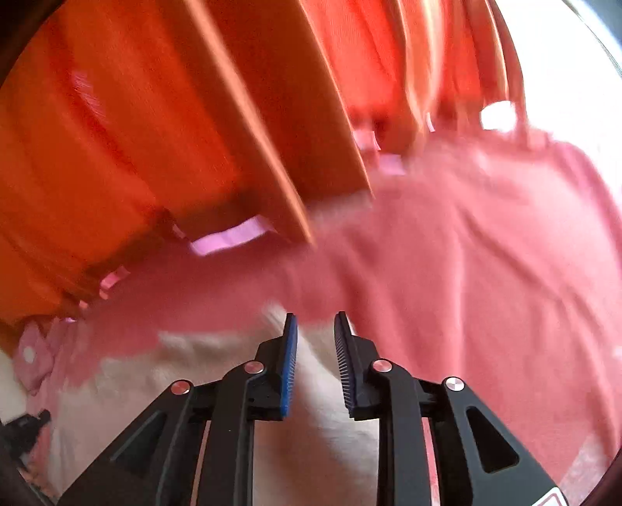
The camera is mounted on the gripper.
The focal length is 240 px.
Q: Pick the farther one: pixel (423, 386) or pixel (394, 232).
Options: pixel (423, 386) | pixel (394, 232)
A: pixel (394, 232)
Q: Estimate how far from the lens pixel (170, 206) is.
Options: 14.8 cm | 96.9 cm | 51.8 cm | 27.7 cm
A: 27.7 cm
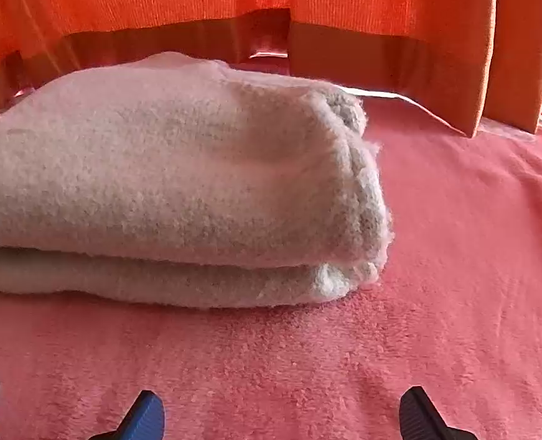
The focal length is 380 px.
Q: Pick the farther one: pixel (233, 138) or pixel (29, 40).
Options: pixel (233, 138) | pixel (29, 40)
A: pixel (29, 40)
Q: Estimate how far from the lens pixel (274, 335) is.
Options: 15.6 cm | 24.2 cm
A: 15.6 cm
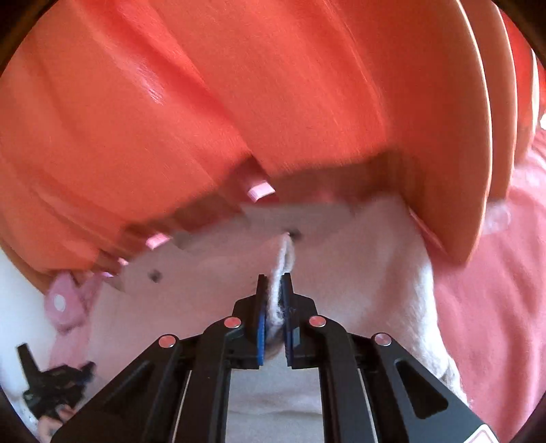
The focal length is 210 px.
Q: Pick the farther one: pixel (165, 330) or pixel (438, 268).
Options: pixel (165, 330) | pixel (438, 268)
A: pixel (165, 330)
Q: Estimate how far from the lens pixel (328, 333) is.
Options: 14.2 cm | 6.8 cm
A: 6.8 cm
